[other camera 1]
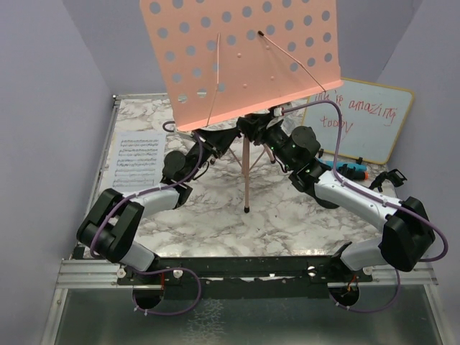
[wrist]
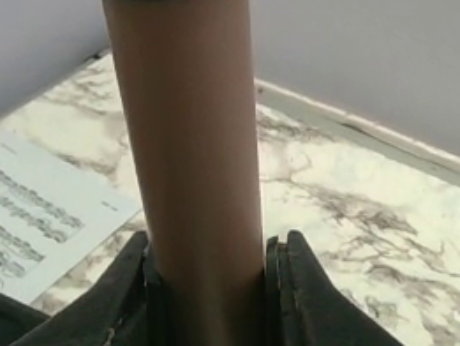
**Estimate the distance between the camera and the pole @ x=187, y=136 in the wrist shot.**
9.3 cm

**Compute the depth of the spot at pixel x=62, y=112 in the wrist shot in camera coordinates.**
74.6 cm

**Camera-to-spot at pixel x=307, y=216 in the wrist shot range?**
60.1 cm

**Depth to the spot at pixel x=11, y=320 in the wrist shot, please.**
16.2 cm

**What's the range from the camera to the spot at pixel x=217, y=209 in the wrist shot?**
10.2 cm

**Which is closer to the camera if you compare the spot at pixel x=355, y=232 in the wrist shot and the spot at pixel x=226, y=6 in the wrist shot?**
The spot at pixel x=226, y=6 in the wrist shot

